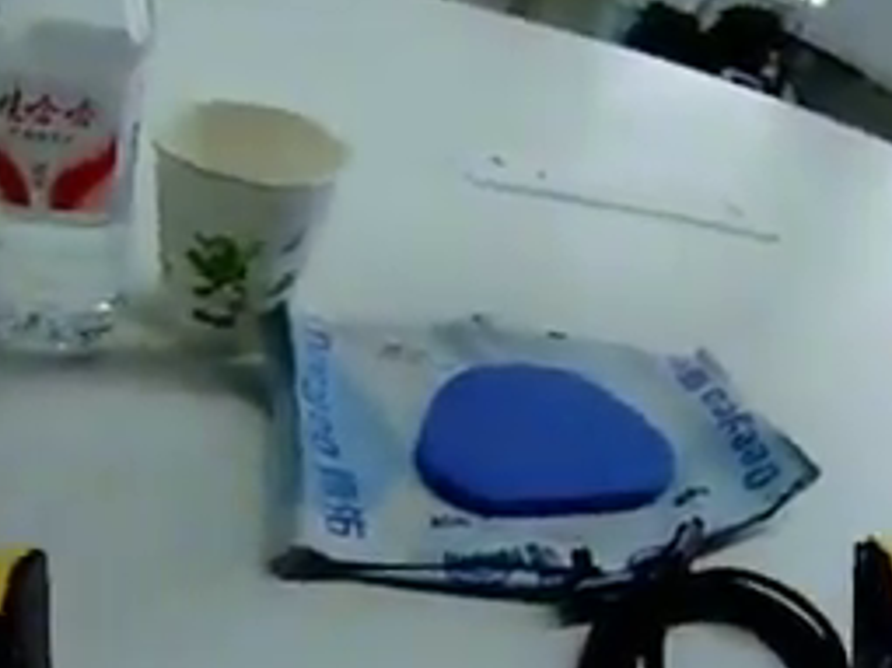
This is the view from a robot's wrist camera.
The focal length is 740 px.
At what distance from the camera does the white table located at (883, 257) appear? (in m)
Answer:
Somewhere near 0.652 metres.
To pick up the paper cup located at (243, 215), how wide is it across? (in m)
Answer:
About 0.059 metres.
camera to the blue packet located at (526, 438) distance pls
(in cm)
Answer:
Estimated at 27.4 centimetres.
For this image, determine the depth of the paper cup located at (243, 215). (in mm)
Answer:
It's roughly 248 millimetres from the lens.
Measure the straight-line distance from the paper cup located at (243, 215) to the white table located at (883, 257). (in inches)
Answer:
roughly 26.1 inches
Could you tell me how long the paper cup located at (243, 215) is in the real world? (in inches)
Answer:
around 3.7 inches
